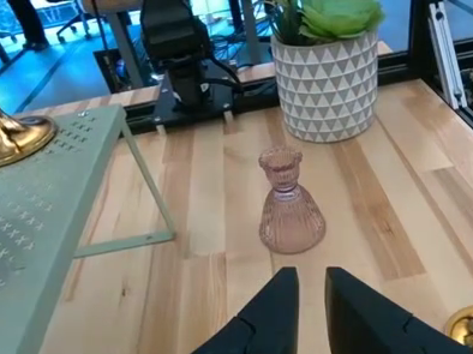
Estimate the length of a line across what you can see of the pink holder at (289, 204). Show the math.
True size: about 10.4 cm
Edge pixels: (291, 147), (293, 253)
Size in the image = sqrt((293 - 291)^2 + (253 - 147)^2) = 106 px
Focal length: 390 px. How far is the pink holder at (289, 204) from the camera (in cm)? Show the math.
Depth = focal length * true size / size in the image = 390 * 10.4 / 106 = 38.3 cm
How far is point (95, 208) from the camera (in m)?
0.495
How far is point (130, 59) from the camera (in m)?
1.778
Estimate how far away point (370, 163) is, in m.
0.473
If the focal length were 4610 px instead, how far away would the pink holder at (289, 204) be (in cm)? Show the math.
Depth = focal length * true size / size in the image = 4610 * 10.4 / 106 = 452.3 cm
